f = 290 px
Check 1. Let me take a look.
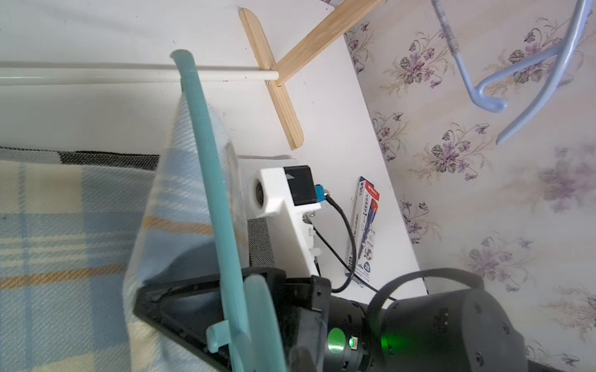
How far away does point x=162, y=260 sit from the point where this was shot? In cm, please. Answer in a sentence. Its depth is about 18.4 centimetres.
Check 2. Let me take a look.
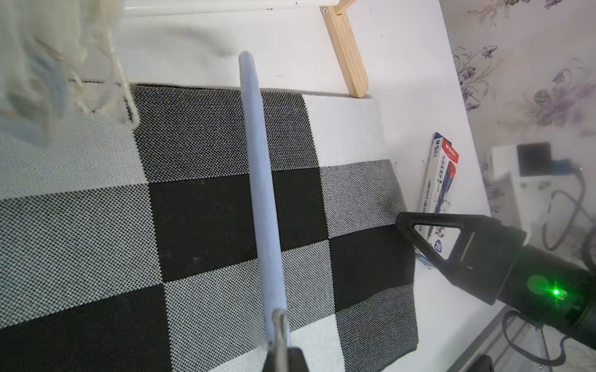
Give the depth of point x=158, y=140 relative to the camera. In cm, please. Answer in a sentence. The depth is 23.0 centimetres.
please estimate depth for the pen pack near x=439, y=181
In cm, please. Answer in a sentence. It's 44.4 centimetres away.
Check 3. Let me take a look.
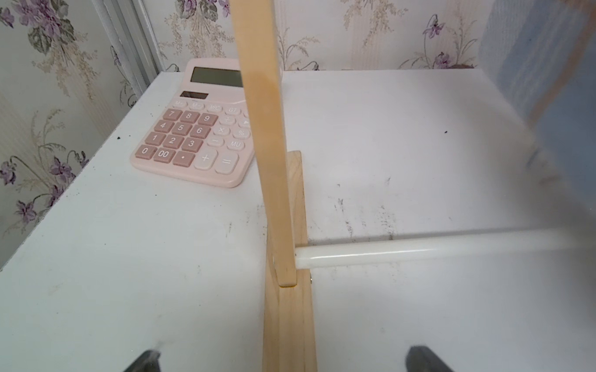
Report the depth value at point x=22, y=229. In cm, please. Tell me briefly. Close to 27.9 centimetres.
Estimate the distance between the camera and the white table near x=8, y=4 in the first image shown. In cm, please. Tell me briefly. Estimated at 25.9 centimetres.
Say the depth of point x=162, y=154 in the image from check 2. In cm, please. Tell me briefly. 23.1 centimetres from the camera.
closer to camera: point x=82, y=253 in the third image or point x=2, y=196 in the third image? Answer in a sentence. That's point x=82, y=253 in the third image.
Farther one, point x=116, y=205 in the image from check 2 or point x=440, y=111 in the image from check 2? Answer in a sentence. Point x=440, y=111 in the image from check 2 is deeper.
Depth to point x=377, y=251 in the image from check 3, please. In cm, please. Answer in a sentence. It's 19.9 centimetres away.
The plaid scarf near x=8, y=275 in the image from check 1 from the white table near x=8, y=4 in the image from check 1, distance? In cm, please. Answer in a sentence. That's roughly 23.1 centimetres.
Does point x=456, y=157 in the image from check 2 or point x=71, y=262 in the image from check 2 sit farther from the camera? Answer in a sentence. Point x=456, y=157 in the image from check 2 sits farther back.
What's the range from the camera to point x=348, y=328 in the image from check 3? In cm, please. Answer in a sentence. I'd say 17.6 centimetres.
